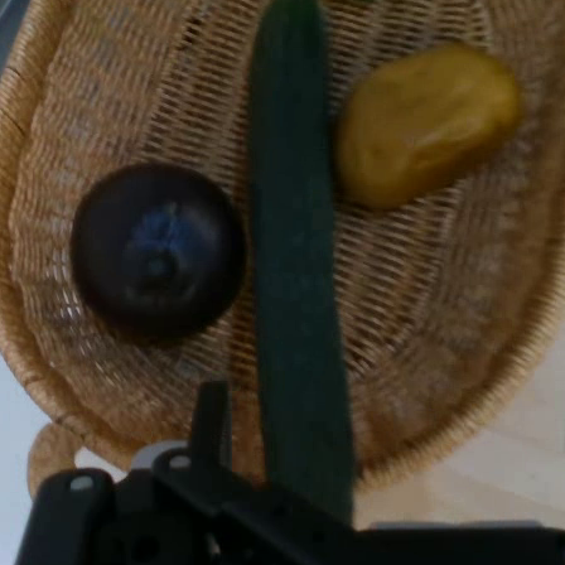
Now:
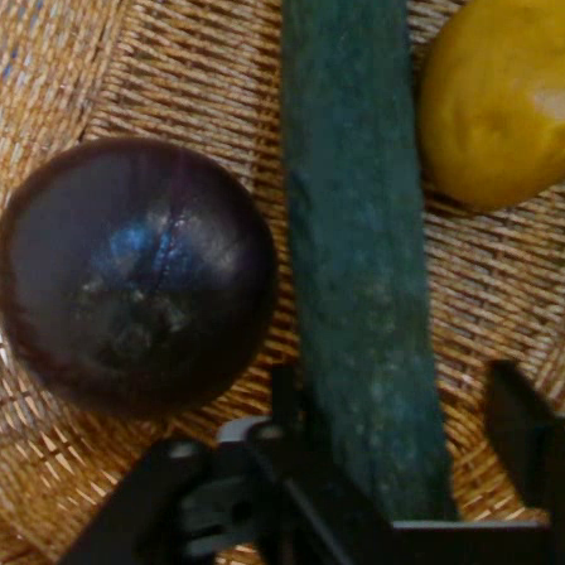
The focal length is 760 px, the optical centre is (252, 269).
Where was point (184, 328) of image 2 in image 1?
[186, 273]
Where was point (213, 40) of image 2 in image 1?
[209, 109]
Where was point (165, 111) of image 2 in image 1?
[177, 154]
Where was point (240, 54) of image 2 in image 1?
[226, 118]
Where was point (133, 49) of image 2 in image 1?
[156, 116]
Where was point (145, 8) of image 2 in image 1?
[164, 90]
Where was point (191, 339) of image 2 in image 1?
[188, 280]
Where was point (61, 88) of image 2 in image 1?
[108, 141]
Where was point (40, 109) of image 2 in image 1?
[95, 154]
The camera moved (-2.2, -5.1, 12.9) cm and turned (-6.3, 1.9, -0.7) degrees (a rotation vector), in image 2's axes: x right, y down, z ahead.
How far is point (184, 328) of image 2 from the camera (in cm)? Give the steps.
Same point in image 1: (186, 273)
Lens distortion: small
Corrected for the turn = (186, 273) rotated by (6.3, -1.9, 0.7) degrees = (161, 188)
Parallax in y = 188 − 328 = -140 px
Pixels from centre = 188 − 269 = -81 px
Depth = (focal length × move down − pixels from centre × move ahead) ÷ parallax = (760 × (-5.1) − (-81) × 12.9) ÷ (-140) = (-3876 − (-1044.9)) ÷ (-140) = -2831.1 ÷ (-140) = 20.2 cm
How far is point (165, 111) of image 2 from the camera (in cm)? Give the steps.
Same point in image 1: (177, 154)
Lens distortion: small
Corrected for the turn = (177, 154) rotated by (6.3, -1.9, 0.7) degrees = (151, 65)
Parallax in y = 65 − 111 = -46 px
Pixels from centre = 65 − 269 = -204 px
Depth = (focal length × move down − pixels from centre × move ahead) ÷ parallax = (760 × (-5.1) − (-204) × 12.9) ÷ (-46) = (-3876 − (-2631.6)) ÷ (-46) = -1244.4 ÷ (-46) = 27.1 cm
